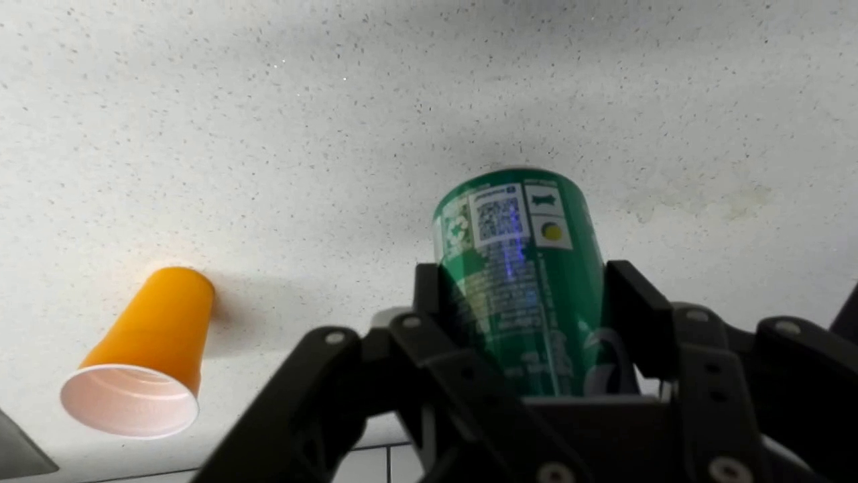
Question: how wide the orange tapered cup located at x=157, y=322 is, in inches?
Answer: Approx. 3.2 in

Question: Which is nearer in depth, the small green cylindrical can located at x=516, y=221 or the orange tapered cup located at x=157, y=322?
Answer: The small green cylindrical can

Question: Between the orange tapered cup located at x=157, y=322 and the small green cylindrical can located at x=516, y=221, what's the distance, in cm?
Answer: Approx. 32.8 cm

